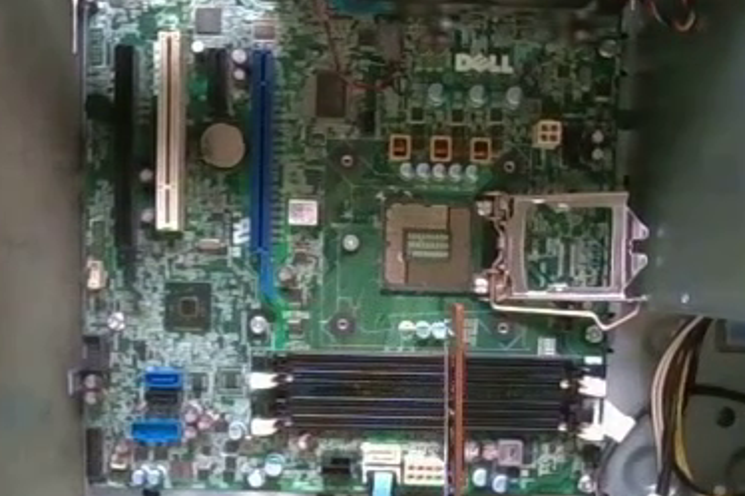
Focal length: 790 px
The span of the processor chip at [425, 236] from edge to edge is 0.04 m.
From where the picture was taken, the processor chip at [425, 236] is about 0.36 m away.
